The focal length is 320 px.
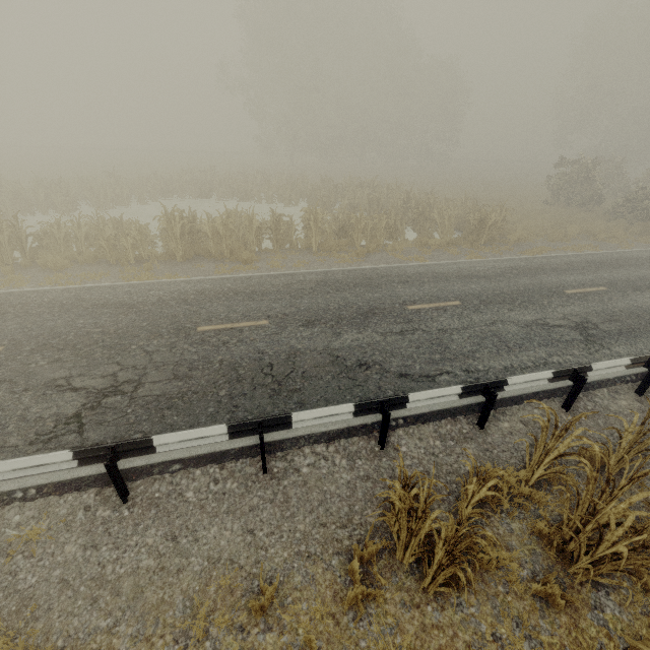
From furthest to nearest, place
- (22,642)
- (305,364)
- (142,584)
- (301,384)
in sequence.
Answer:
(305,364)
(301,384)
(142,584)
(22,642)

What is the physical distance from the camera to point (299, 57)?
107 feet

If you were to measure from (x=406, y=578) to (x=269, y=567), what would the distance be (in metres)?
1.72

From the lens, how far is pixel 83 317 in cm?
851

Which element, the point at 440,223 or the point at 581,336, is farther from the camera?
the point at 440,223

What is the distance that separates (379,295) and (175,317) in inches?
235

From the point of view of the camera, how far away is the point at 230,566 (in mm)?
4094

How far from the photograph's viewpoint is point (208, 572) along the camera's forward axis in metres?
4.03

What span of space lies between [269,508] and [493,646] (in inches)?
119

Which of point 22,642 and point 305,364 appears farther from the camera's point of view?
point 305,364

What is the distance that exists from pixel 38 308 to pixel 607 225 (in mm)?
28447

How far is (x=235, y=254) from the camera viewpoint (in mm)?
13336

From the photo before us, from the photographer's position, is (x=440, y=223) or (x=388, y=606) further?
(x=440, y=223)

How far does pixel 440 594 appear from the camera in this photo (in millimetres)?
3922

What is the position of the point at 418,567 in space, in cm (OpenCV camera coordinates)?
(120, 310, 416)

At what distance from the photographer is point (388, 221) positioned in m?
16.7

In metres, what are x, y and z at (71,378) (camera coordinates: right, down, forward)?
(-5.09, 1.07, 6.52)

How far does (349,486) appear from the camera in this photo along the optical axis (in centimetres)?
505

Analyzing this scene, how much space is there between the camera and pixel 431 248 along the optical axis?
15.5 metres

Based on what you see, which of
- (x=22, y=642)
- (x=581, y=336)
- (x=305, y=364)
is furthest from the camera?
(x=581, y=336)

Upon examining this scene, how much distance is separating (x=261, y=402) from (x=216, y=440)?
4.59 feet
